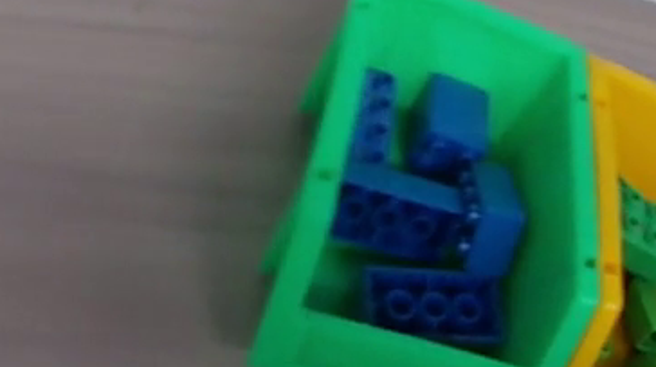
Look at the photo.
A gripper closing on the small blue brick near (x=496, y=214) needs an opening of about 27 millimetres.
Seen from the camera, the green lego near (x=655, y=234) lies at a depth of 346 millimetres.
